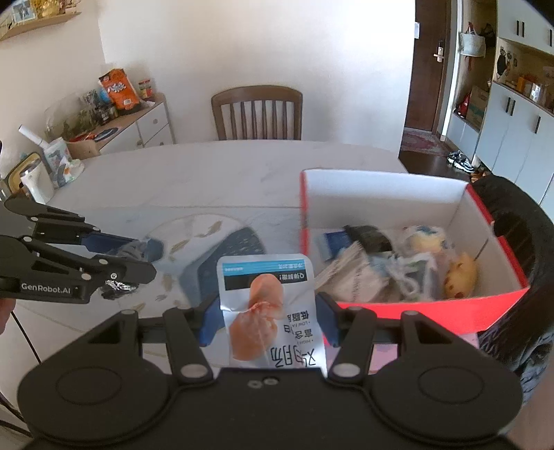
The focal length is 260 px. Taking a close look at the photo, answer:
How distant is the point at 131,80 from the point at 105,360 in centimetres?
157.0

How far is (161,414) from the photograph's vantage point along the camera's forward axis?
0.041 meters

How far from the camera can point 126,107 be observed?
3.317 ft

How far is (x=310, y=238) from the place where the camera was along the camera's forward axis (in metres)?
0.406

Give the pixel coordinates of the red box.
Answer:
(432,311)

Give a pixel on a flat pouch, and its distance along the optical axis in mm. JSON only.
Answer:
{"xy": [271, 311], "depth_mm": 125}

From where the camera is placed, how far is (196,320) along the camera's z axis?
95 mm

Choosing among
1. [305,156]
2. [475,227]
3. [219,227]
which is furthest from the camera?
[305,156]

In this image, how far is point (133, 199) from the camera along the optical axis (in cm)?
52.7

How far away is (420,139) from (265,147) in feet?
8.555

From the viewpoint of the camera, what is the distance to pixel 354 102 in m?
1.130

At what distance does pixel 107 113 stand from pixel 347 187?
1266mm

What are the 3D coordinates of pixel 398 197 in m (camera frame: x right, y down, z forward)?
(0.196, -0.062, 0.364)

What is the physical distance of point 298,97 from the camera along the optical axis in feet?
3.535

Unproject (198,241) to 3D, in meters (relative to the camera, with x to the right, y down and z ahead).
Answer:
(-0.123, 0.007, 0.421)

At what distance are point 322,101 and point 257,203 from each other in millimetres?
952

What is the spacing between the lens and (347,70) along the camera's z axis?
101.6cm

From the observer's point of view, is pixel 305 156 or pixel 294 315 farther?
pixel 305 156

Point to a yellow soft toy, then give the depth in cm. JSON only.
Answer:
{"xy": [460, 273], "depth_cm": 28.5}

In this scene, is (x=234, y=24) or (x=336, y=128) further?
(x=336, y=128)
